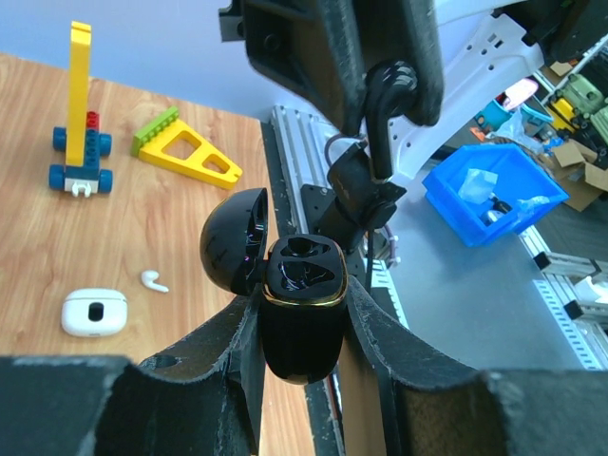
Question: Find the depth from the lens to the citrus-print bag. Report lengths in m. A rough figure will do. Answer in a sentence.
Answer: I'd need a view that shows the citrus-print bag, and this one doesn't.

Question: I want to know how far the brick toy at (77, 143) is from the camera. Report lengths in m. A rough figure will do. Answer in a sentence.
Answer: It's roughly 0.42 m from the lens.

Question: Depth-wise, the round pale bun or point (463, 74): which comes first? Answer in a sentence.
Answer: This image doesn't seem to have a round pale bun in it.

